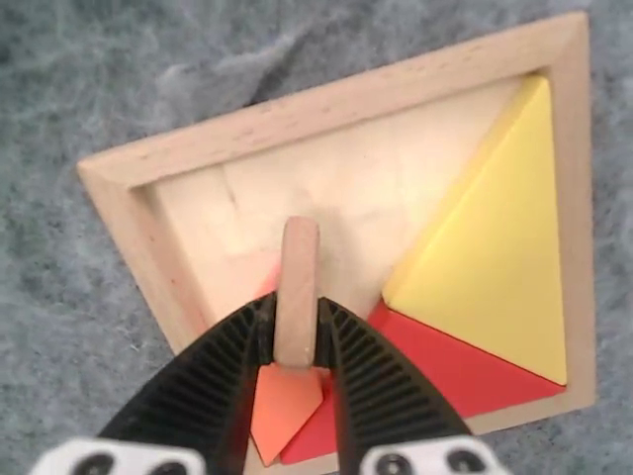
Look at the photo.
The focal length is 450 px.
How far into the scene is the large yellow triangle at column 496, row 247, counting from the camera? 0.128 m
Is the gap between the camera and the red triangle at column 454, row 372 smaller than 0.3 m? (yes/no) yes
